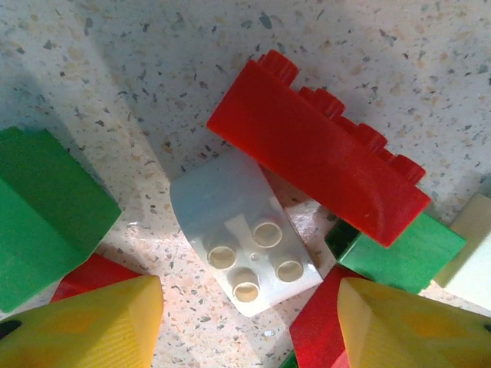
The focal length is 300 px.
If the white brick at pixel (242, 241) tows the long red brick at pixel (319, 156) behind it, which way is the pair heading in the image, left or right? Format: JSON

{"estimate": "left"}

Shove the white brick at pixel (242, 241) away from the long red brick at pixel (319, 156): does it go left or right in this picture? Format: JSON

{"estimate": "left"}

